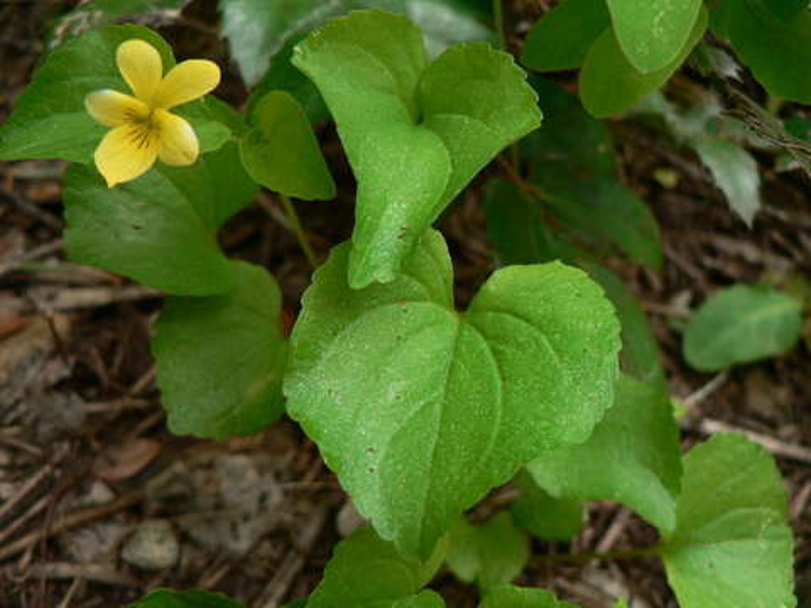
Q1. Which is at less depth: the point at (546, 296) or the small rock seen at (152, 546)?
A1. point at (546, 296)

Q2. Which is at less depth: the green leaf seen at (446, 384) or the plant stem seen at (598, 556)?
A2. green leaf

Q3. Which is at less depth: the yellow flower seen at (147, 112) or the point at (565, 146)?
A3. yellow flower seen at (147, 112)

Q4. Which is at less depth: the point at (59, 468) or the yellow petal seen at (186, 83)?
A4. yellow petal seen at (186, 83)

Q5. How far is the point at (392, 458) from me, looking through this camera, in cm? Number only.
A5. 18.9

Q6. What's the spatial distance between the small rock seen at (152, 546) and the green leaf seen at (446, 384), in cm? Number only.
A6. 7.2

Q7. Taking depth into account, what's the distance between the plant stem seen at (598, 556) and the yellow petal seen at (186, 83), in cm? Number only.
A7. 11.5

